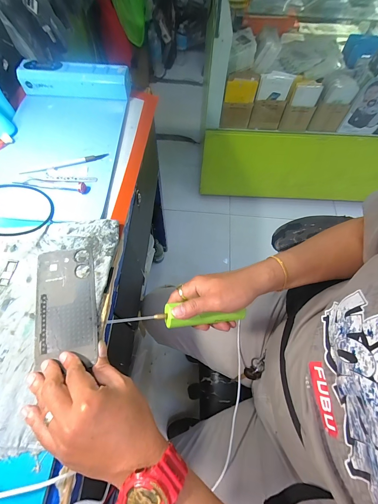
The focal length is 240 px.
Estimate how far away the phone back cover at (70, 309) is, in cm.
33.0
